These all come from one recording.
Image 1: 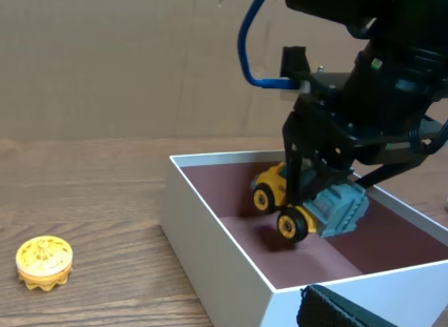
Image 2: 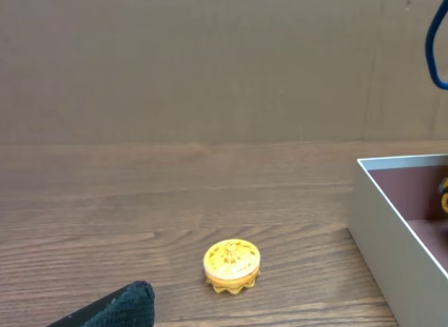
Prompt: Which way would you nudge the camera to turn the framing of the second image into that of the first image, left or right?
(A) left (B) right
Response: B

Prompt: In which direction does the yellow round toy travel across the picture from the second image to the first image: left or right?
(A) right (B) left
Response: B

